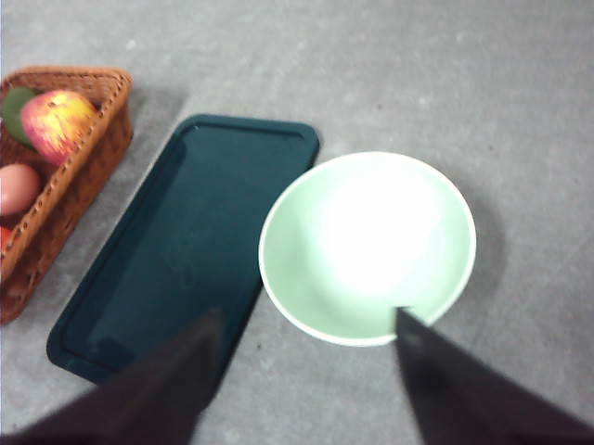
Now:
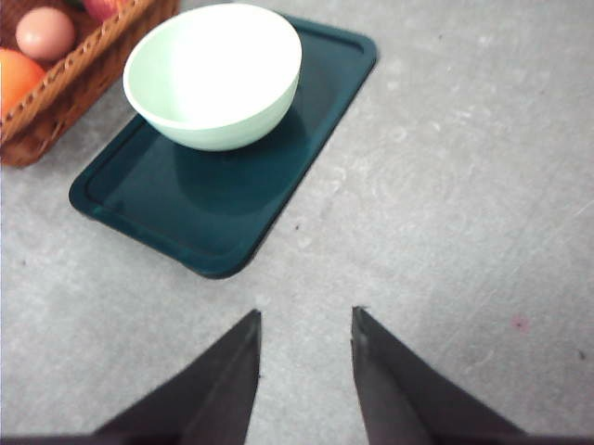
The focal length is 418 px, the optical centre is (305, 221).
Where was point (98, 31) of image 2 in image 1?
[47, 187]
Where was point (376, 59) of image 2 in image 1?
[319, 146]
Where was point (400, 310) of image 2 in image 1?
[369, 429]
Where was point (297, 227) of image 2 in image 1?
[259, 346]
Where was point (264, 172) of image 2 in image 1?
[222, 291]
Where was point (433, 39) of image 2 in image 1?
[373, 110]
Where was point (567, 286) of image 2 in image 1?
[542, 374]
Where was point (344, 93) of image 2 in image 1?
hidden
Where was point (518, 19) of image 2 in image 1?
[456, 70]
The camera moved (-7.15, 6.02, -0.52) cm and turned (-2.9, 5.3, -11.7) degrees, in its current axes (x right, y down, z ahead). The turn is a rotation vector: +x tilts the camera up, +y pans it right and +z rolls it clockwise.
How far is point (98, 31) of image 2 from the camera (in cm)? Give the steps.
Same point in image 1: (47, 187)
Lens distortion: small
Corrected for the turn = (47, 187) rotated by (2.9, -5.3, 11.7) degrees = (4, 103)
Shift in x = 4 - 98 = -94 px
Pixels from centre = 4 - 305 = -301 px
Depth = (focal length × move right - pixels from centre × move ahead) / shift = (418 × (-7.15) - (-301) × (-0.52)) / (-94) = (-2988.7 - 156.52) / (-94) = -3145.22 / (-94) = 33.5 cm
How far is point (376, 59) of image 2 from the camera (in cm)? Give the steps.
Same point in image 1: (319, 146)
Lens distortion: small
Corrected for the turn = (319, 146) rotated by (2.9, -5.3, 11.7) degrees = (298, 125)
Shift in x = 298 - 376 = -78 px
Pixels from centre = 298 - 305 = -7 px
Depth = (focal length × move right - pixels from centre × move ahead) / shift = (418 × (-7.15) - (-7) × (-0.52)) / (-78) = (-2988.7 - 3.64) / (-78) = -2992.34 / (-78) = 38.4 cm
